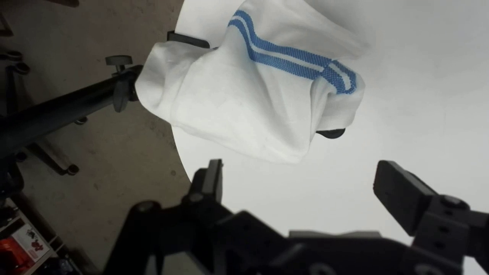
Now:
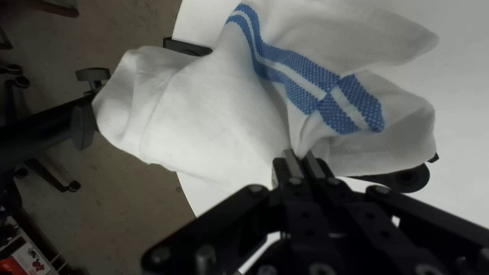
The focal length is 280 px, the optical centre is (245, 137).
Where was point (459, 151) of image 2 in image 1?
[400, 127]
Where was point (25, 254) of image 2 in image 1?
[25, 234]
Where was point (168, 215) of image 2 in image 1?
[163, 197]
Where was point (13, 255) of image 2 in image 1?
[13, 235]
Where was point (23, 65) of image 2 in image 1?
[23, 52]
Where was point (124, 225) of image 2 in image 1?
[121, 207]
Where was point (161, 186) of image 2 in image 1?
[157, 169]
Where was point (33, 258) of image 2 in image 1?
[32, 239]
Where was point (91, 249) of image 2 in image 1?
[88, 230]
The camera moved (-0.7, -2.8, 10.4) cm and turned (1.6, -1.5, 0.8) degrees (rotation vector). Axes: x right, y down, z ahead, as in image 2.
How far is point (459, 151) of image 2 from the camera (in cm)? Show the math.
Same point in image 1: (400, 127)
Lens distortion: small
Without the rotation = (400, 127) rotated by (-1.6, 1.5, -0.8) degrees = (409, 132)
Disparity in x = 409 - 459 = -50 px
Pixels from centre = 409 - 245 = 164 px
Depth = (focal length · move right - pixels from centre · move ahead) / disparity = (280 · (-0.7) - 164 · 10.4) / (-50) = (-196 - 1705.6) / (-50) = -1901.6 / (-50) = 38.0 cm
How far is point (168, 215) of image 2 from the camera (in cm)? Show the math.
Same point in image 1: (163, 197)
Lens distortion: small
Without the rotation = (163, 197) rotated by (-1.6, 1.5, -0.8) degrees = (171, 206)
Disparity in y = 206 - 215 = -9 px, too small to triangulate
Estimated depth ≈ 166.5 cm
